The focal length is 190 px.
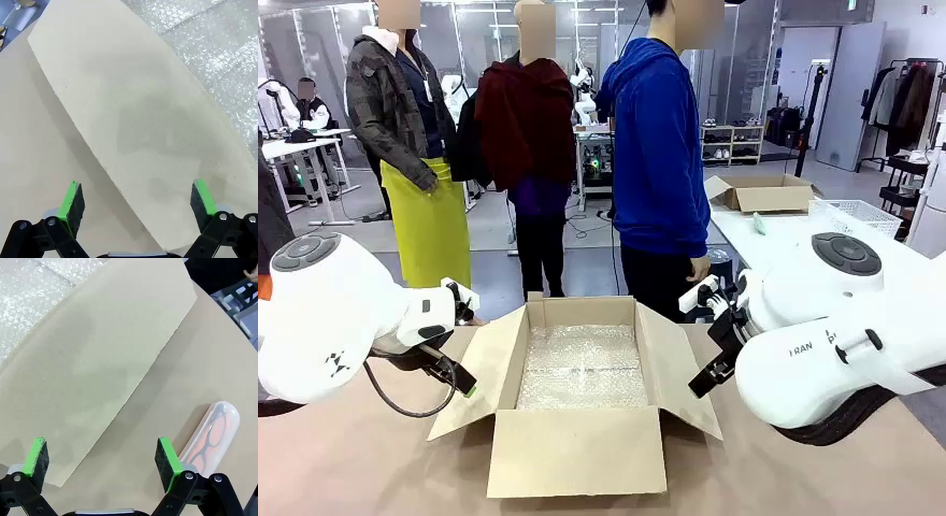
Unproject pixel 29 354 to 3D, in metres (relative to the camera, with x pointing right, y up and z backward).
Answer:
(-0.076, 0.026, -0.135)

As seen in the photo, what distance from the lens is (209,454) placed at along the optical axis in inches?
11.18

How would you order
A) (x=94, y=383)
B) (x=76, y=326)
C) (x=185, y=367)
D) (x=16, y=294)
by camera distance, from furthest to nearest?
(x=185, y=367) → (x=16, y=294) → (x=94, y=383) → (x=76, y=326)

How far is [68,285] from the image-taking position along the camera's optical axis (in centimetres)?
23.6

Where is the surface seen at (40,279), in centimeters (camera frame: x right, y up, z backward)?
(-12.3, 15.4, -22.7)

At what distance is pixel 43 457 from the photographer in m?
0.112

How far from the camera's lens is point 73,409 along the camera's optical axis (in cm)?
17.9

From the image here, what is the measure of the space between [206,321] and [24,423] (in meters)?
0.323

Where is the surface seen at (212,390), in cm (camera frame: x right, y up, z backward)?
(13.7, -0.6, -30.1)

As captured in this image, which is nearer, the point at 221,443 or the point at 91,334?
the point at 91,334

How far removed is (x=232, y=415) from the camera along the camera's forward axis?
0.963ft

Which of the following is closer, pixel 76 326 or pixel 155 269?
pixel 76 326

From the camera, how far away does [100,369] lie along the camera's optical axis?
0.617 ft

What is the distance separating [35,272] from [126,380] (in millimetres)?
208

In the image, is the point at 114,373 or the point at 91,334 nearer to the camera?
the point at 91,334

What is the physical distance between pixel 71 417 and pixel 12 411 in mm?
58

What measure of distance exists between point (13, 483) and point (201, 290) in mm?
401

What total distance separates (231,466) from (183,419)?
14.3cm

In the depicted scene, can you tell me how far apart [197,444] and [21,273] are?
0.370m

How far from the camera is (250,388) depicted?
337mm

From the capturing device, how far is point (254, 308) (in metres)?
1.332

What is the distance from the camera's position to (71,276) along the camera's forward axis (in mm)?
226

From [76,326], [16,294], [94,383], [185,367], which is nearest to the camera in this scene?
[76,326]
